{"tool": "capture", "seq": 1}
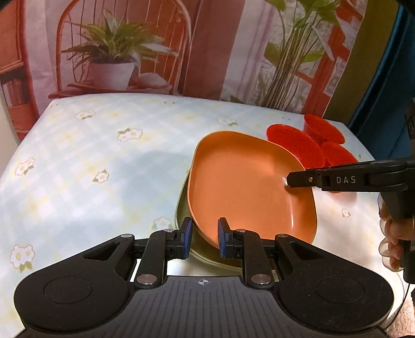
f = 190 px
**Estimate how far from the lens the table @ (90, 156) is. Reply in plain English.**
The scene depth at the table @ (90, 156) is 272 millimetres.

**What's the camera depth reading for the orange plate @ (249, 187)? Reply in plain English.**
The distance between the camera and the orange plate @ (249, 187) comes out to 215 millimetres.

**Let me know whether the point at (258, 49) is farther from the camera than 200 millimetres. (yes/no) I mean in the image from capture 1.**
Yes

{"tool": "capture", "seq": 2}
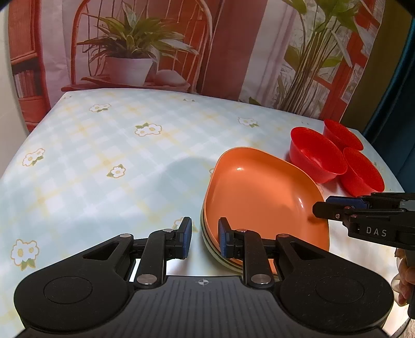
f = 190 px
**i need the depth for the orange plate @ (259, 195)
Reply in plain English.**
The distance between the camera and the orange plate @ (259, 195) comes out to 225 millimetres.

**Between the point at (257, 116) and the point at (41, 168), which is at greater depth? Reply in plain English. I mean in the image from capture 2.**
Between the point at (257, 116) and the point at (41, 168), the greater distance from the camera belongs to the point at (257, 116).

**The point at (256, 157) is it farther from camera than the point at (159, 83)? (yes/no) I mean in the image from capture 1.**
No

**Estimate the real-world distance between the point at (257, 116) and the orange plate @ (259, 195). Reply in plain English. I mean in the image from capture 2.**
The distance of the point at (257, 116) from the orange plate @ (259, 195) is about 261 millimetres.

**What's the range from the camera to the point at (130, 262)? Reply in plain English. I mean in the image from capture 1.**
Seen from the camera, the point at (130, 262) lies at a depth of 82 millimetres.

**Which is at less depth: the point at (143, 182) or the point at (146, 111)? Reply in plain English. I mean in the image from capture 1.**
In the comparison between the point at (143, 182) and the point at (146, 111), the closer to the camera is the point at (143, 182).

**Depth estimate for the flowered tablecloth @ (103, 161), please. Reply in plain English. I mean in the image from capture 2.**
The scene depth at the flowered tablecloth @ (103, 161) is 247 millimetres.

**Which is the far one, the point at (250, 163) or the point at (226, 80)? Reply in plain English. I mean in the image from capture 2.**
Of the two, the point at (250, 163) and the point at (226, 80), the farther is the point at (226, 80).

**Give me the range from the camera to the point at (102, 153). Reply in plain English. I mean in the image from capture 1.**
The camera is separated from the point at (102, 153) by 279 millimetres.

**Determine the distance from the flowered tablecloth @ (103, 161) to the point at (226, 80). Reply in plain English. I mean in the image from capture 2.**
The distance of the flowered tablecloth @ (103, 161) from the point at (226, 80) is about 417 millimetres.

